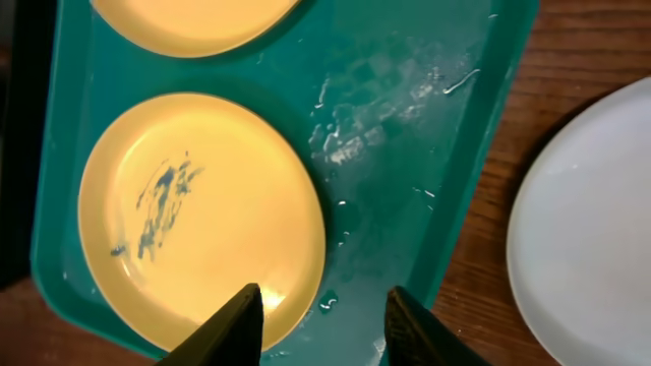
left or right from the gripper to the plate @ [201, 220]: Left.
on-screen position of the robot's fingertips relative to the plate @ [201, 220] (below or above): Below.
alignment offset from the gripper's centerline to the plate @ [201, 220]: Left by 89 mm; down by 54 mm.
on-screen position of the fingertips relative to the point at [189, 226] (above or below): Below.
